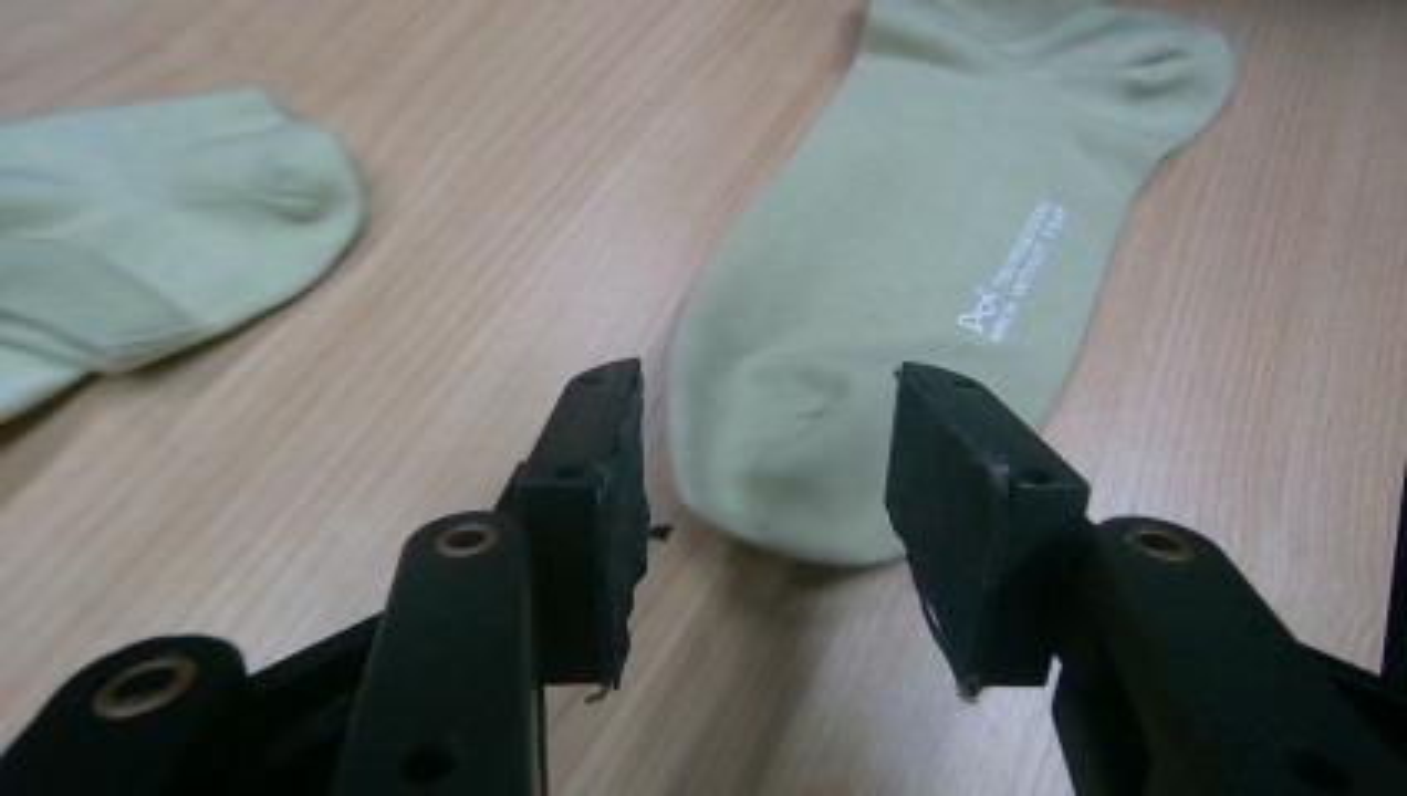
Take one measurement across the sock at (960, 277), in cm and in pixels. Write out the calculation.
Real size: about 7.9 cm
Edges: (778, 175), (1079, 344)
Size in the image = sqrt((1079 - 778)^2 + (344 - 175)^2) = 345 px
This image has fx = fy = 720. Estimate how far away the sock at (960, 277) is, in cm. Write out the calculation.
Distance = focal length * real size / size in the image = 720 * 7.9 / 345 = 16.5 cm
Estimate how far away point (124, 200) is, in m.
0.17
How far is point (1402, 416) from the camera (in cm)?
14.8
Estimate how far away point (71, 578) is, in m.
0.13
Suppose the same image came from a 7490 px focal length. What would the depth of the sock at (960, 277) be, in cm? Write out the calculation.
Distance = focal length * real size / size in the image = 7490 * 7.9 / 345 = 171.5 cm
